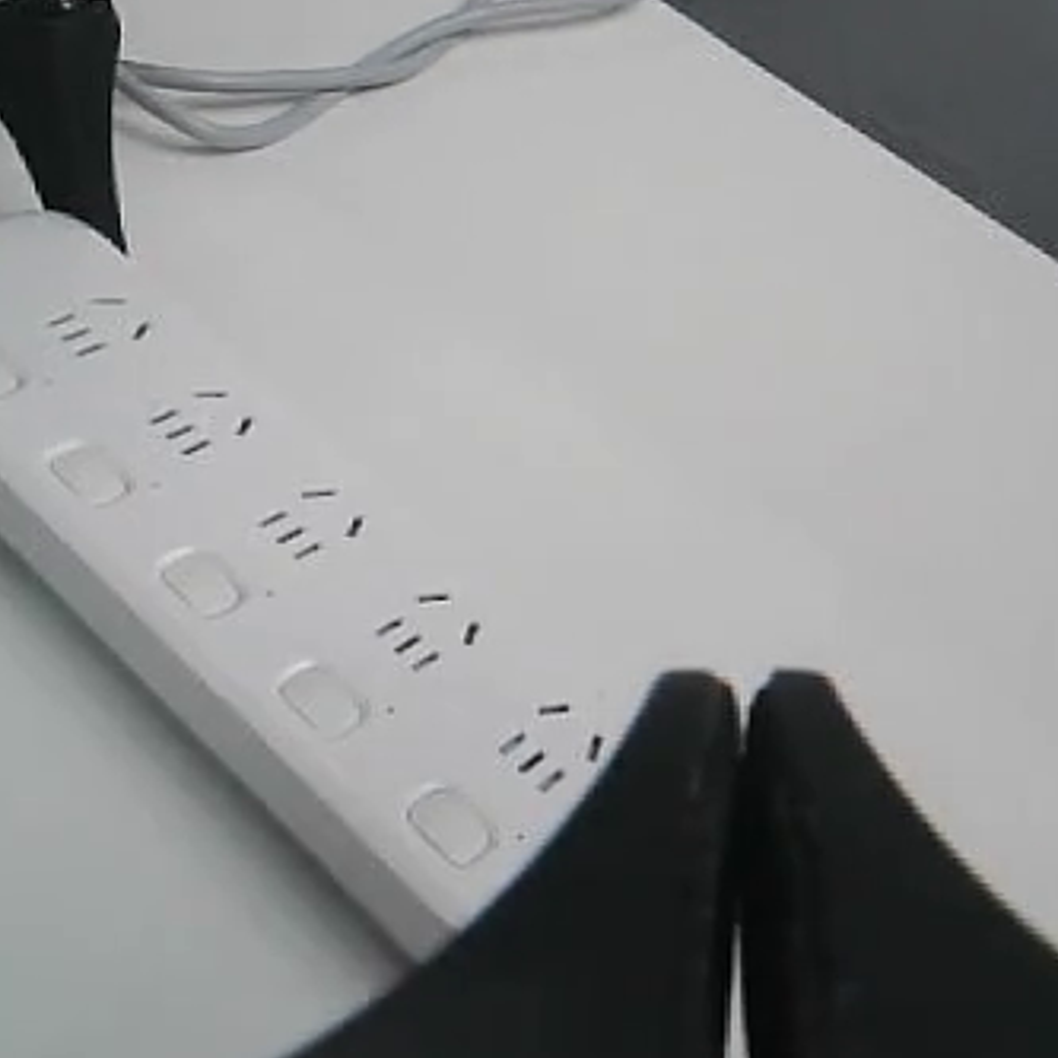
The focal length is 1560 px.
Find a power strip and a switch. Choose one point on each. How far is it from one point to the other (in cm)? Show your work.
Power strip: pixel (274, 602), depth ≈ 37.0 cm
Switch: pixel (319, 697), depth ≈ 35.5 cm
Gap in the image plane ≈ 2.5 cm
Depth gap = 37.0 − 35.5 = 1.5 cm
Total distance = √(gap in the image plane² + depth gap²) = √(2.5² + 1.5²) = 2.9 cm
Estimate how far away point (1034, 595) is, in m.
0.497
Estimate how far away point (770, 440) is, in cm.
51.0
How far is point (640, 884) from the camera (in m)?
0.083
